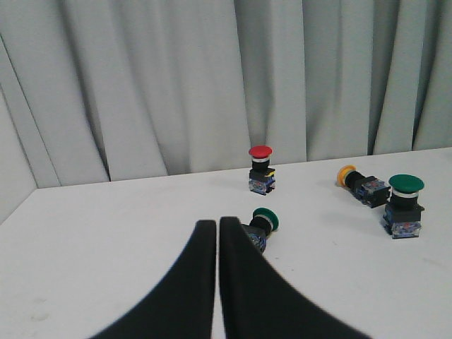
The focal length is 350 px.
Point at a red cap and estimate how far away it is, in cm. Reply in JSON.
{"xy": [259, 152], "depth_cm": 56.0}
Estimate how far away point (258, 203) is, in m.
0.559
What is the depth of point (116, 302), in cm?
39.8
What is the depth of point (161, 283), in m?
0.076
